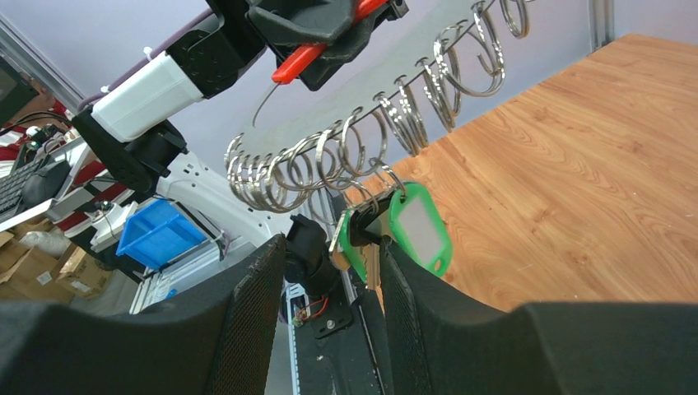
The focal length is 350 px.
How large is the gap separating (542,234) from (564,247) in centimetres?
3.6

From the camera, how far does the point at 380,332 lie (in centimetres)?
52.9

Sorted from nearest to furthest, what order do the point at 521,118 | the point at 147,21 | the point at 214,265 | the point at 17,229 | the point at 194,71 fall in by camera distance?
the point at 194,71 < the point at 147,21 < the point at 521,118 < the point at 214,265 < the point at 17,229

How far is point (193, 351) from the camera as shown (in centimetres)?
6.1

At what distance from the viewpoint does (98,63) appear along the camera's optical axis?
2.138 ft

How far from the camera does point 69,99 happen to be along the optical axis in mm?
655

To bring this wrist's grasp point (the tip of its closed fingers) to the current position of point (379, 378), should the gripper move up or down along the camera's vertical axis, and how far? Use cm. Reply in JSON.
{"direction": "down", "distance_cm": 22.8}

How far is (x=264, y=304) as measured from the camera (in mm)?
111

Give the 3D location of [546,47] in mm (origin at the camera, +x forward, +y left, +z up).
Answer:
(794, -454, 336)

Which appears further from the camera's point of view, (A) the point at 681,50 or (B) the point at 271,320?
(A) the point at 681,50

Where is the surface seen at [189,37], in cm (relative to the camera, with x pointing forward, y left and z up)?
(30.2, 13.5, 13.6)

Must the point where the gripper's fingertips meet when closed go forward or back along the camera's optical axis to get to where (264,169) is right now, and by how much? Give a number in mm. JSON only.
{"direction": "back", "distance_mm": 22}

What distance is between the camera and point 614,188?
0.508 meters

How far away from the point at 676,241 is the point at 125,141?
68.1 centimetres

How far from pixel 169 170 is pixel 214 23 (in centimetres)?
24.6

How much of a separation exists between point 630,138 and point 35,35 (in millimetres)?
1012

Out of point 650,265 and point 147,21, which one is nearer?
point 650,265

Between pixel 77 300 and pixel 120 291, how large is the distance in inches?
21.78

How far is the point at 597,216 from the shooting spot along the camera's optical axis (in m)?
0.491

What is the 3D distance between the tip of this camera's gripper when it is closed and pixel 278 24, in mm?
116

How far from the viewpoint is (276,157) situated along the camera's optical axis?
12.4 centimetres

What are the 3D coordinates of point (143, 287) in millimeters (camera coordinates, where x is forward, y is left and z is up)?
(952, 548, -250)

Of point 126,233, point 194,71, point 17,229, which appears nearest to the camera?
point 194,71

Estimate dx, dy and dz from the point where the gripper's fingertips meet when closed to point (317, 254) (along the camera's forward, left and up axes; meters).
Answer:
(0.403, 0.039, -0.073)

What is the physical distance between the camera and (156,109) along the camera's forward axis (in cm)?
38.3

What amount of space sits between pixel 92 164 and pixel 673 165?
1018mm

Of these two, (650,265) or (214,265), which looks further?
(214,265)
